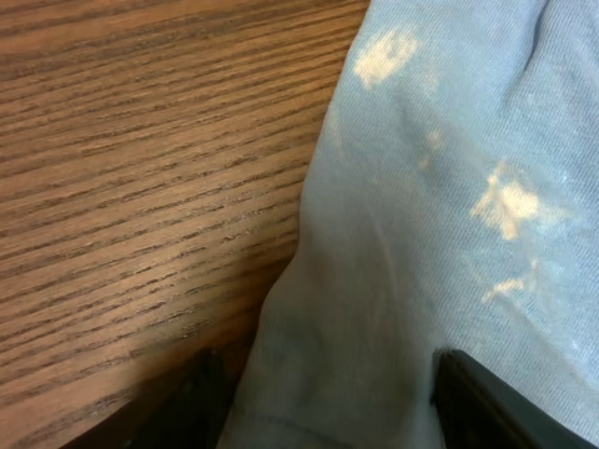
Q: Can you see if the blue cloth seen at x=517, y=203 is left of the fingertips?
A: No.
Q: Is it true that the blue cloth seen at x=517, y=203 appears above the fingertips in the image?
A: Yes.
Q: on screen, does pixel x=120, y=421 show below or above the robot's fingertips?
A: Below.
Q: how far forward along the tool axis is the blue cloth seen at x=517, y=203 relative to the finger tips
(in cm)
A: 3 centimetres.
